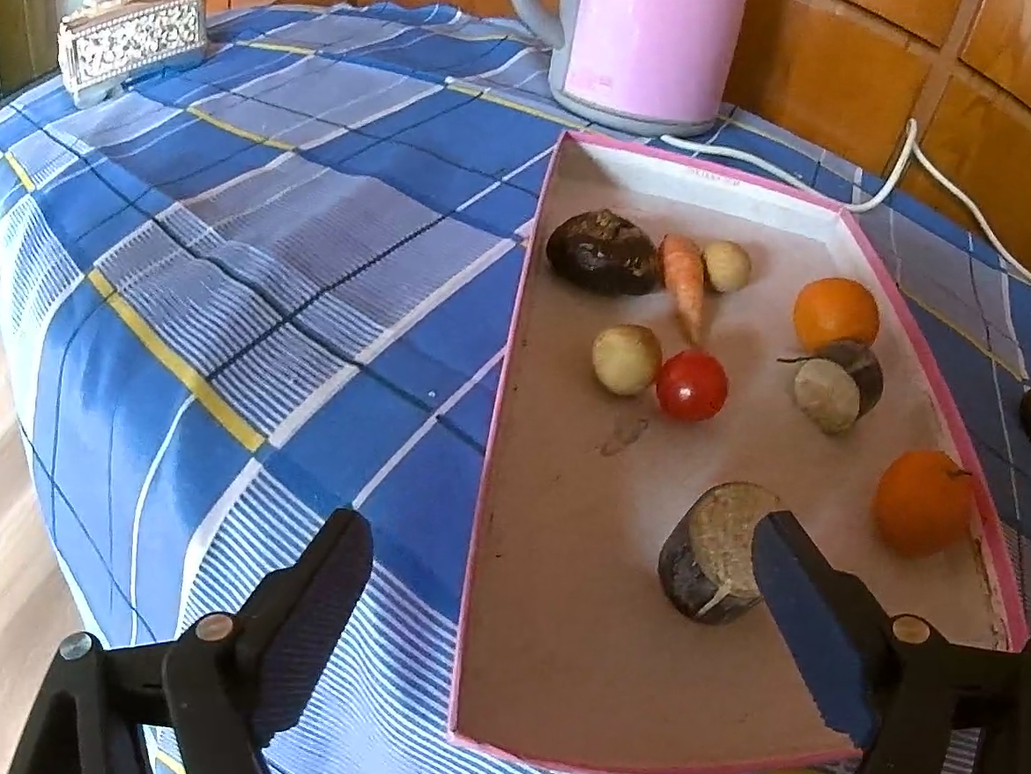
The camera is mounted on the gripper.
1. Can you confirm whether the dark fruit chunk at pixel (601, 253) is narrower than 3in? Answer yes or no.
yes
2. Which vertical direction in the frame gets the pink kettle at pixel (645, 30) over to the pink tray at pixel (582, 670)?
down
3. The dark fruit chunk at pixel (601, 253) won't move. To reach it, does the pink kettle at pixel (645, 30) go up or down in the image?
down
